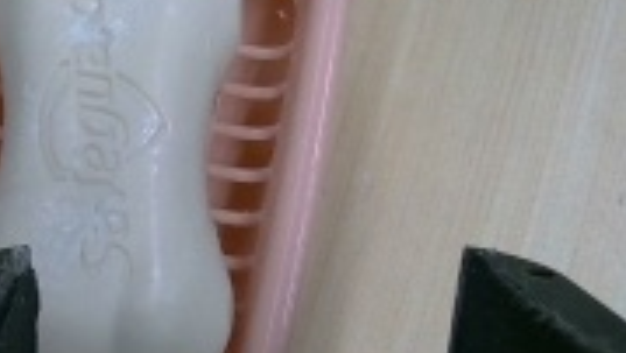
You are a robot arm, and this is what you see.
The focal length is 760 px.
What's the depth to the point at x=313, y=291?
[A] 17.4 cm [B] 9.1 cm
A
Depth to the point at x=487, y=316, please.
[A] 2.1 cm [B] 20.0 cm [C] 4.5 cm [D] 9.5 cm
D
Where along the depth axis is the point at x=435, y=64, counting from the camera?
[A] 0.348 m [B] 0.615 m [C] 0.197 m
C
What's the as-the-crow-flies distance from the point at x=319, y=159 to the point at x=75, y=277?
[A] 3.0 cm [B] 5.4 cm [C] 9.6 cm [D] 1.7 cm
B
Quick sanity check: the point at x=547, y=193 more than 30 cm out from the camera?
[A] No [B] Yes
A
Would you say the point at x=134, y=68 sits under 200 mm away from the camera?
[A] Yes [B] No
A
